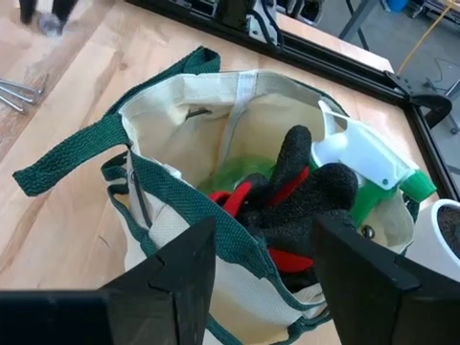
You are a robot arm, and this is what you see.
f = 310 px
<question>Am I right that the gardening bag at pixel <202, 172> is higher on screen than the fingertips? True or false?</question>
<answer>true</answer>
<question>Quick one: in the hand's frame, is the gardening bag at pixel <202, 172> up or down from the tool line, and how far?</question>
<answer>down: 25 mm</answer>
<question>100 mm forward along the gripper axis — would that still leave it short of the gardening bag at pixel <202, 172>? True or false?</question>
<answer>true</answer>
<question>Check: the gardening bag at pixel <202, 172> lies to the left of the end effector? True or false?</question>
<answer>true</answer>
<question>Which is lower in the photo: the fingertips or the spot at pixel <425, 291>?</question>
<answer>the spot at pixel <425, 291></answer>
